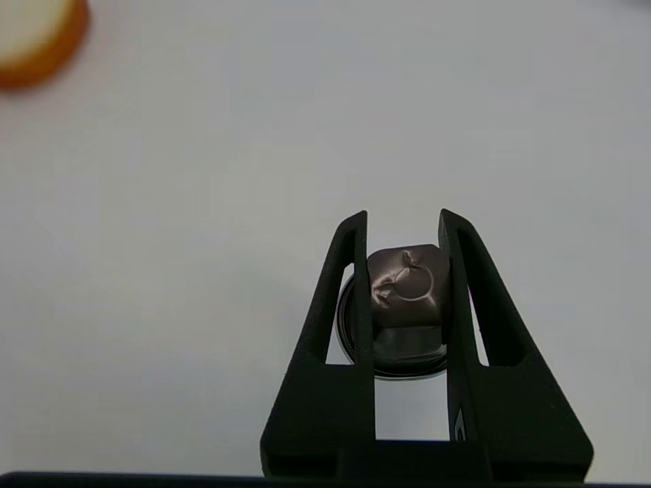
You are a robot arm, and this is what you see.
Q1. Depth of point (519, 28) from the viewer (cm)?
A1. 28.8 cm

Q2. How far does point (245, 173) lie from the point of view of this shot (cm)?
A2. 22.3 cm

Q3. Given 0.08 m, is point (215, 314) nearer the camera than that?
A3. No

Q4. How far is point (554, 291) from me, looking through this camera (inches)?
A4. 7.0 in

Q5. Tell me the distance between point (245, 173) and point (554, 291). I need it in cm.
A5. 15.4 cm

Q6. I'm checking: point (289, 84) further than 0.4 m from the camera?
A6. No

